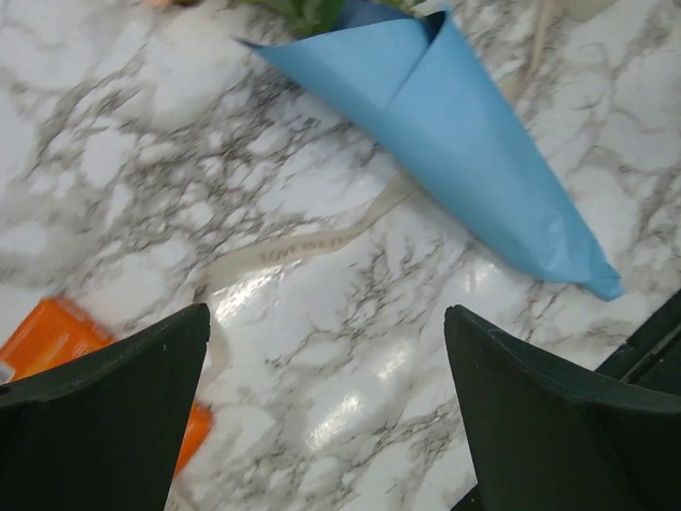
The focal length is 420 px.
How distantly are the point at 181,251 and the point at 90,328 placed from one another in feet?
0.323

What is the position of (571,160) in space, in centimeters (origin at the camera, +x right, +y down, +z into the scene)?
(22.1, -9.1, 40.0)

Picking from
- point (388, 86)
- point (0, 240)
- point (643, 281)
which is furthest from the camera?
point (643, 281)

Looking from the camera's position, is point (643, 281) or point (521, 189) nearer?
point (521, 189)

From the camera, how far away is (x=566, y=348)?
1.304ft

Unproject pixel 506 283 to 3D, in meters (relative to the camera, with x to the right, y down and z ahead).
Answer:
(0.156, 0.026, 0.395)

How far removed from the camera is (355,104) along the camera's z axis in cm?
31.9

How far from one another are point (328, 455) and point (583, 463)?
14.00 inches

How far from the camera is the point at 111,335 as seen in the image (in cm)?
37.3

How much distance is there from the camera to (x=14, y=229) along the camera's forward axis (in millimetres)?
370

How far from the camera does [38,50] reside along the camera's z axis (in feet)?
1.227

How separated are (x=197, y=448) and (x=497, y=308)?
0.299 m

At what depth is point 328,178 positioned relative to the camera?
0.387m

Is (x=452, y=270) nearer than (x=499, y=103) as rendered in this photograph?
No

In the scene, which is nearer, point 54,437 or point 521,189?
point 54,437

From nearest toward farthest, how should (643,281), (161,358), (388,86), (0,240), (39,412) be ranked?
(39,412)
(161,358)
(388,86)
(0,240)
(643,281)

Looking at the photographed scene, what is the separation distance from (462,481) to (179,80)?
45.3 centimetres

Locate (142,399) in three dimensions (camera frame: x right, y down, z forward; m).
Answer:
(-0.048, 0.035, 0.101)

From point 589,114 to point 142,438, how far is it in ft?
1.487

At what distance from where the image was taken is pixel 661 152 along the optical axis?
1.330ft

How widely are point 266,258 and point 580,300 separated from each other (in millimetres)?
300

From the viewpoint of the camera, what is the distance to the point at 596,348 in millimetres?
399

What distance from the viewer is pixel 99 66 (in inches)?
14.83
